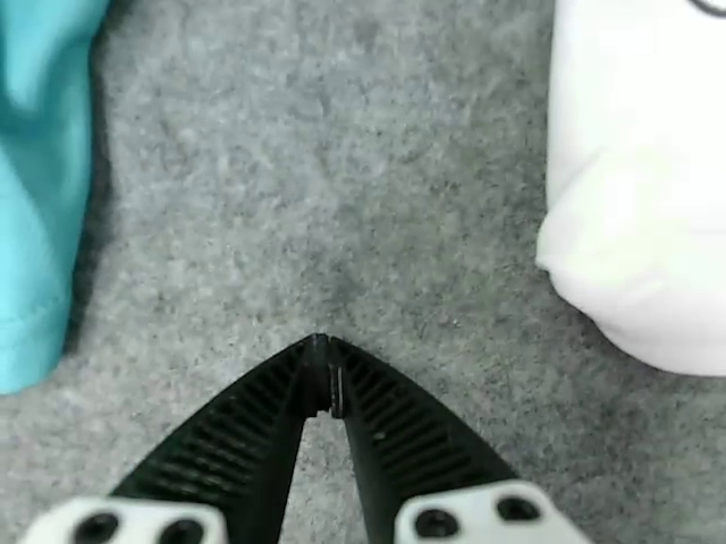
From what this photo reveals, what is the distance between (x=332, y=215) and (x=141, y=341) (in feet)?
0.198

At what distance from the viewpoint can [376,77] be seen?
12.7cm

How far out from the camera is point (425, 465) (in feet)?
0.281

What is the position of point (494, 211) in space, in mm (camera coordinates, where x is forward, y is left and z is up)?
(132, -37, 14)

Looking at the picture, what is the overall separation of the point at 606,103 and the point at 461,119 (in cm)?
3.2

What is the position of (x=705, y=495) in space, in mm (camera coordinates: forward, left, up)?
(149, -103, -67)

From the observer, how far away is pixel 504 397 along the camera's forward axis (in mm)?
140

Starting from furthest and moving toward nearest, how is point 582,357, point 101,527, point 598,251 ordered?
point 582,357 → point 598,251 → point 101,527

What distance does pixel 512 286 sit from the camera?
0.136m

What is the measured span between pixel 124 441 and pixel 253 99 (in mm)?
97

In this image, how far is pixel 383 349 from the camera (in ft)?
0.450

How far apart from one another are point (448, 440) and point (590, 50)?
89 millimetres

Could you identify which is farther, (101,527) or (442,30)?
(442,30)

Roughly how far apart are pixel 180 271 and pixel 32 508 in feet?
0.264

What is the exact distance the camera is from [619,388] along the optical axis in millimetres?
142

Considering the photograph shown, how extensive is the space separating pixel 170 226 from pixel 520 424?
0.107 meters

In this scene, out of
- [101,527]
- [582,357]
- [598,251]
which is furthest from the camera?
[582,357]

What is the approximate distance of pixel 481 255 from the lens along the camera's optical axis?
13.4 cm

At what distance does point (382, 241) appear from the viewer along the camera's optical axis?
13.3 cm

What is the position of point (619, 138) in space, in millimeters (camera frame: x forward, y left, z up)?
(115, -60, 28)

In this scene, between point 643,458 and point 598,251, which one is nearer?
point 598,251

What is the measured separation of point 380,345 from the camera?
0.137 metres
